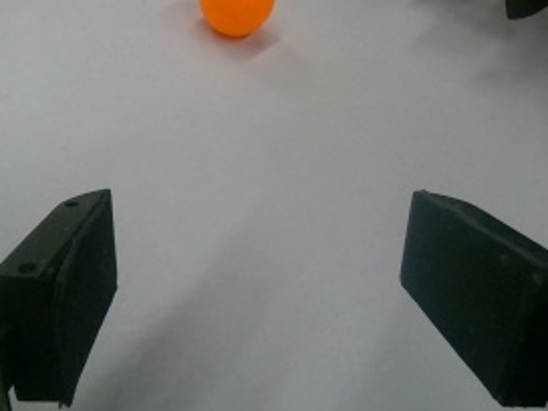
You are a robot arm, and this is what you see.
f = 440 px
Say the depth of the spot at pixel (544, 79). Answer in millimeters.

294 mm

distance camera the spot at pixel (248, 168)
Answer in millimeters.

188 mm

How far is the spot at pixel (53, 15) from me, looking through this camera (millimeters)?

215 mm

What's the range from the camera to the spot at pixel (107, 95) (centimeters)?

19.2 cm

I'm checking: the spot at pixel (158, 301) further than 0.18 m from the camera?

no

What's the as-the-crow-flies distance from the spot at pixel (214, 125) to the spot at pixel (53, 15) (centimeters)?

10.9 cm

